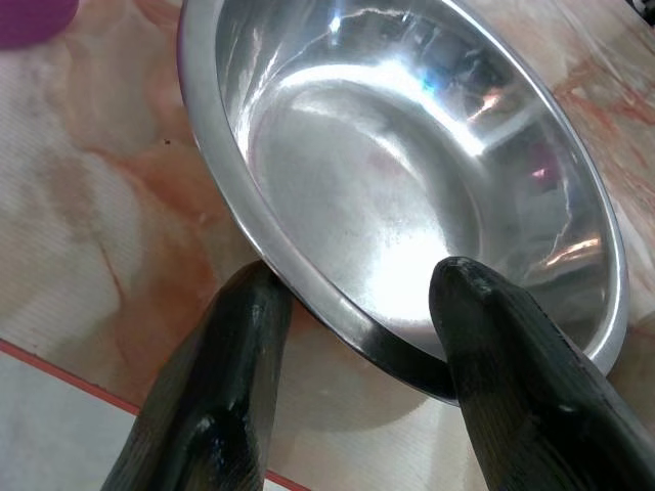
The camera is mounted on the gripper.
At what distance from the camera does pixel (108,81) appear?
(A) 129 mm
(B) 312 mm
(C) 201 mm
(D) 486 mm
A
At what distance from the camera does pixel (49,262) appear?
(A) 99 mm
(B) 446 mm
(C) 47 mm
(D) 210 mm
A
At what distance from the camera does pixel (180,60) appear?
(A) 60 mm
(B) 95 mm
B
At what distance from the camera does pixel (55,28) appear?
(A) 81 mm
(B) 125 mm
B
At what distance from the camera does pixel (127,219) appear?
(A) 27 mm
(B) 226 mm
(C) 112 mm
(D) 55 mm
C
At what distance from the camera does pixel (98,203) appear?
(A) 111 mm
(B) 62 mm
A
